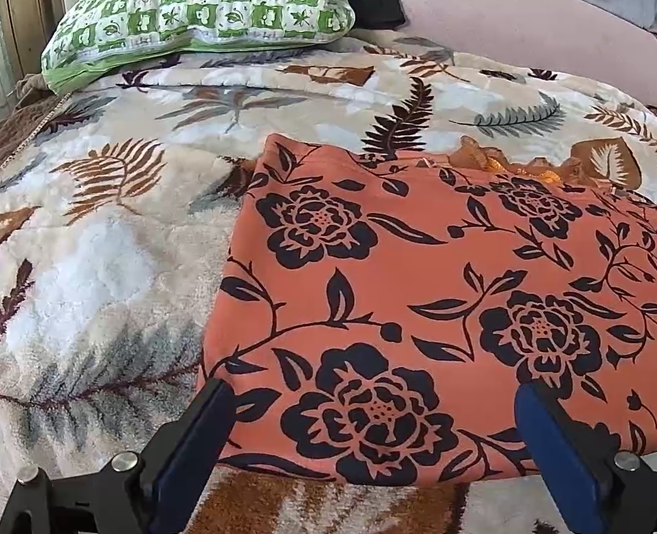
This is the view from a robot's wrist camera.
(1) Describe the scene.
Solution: An orange cloth with a dark floral print lies flat on a fuzzy cream blanket patterned with leaves and ferns. A green and white pillow sits at the top left, with a pale pink surface behind at the top right. Two gripper fingers come in from the bottom corners, over the near part of the cloth.
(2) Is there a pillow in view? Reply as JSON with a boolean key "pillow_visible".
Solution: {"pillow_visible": true}
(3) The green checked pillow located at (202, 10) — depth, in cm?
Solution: 42.4 cm
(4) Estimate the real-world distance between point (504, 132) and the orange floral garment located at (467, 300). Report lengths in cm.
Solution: 30.8 cm
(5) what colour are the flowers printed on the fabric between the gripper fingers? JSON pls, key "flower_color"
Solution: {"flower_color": "black"}
